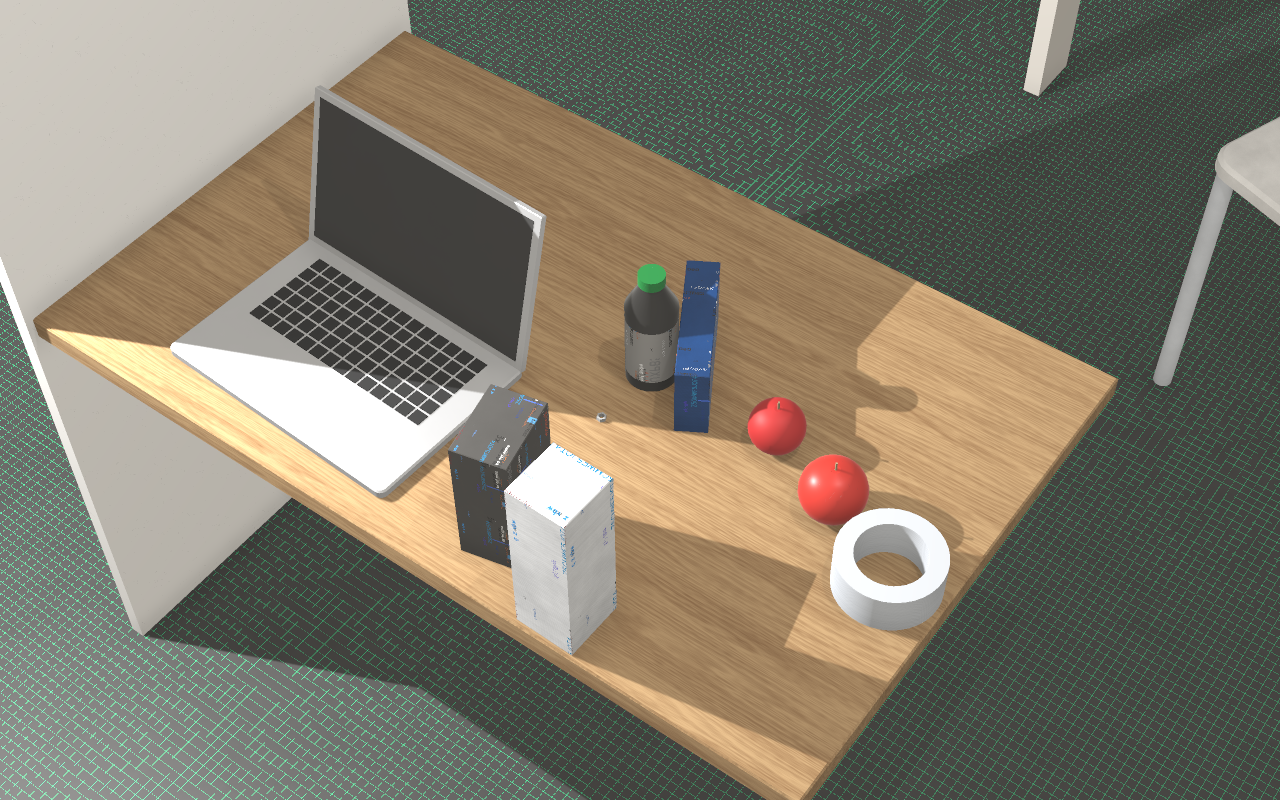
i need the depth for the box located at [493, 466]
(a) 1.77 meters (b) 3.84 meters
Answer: (a) 1.77 meters
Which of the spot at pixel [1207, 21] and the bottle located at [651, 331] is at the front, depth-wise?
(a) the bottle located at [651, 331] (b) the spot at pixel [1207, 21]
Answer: (a) the bottle located at [651, 331]
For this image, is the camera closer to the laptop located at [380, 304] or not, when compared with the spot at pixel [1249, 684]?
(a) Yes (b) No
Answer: (a) Yes
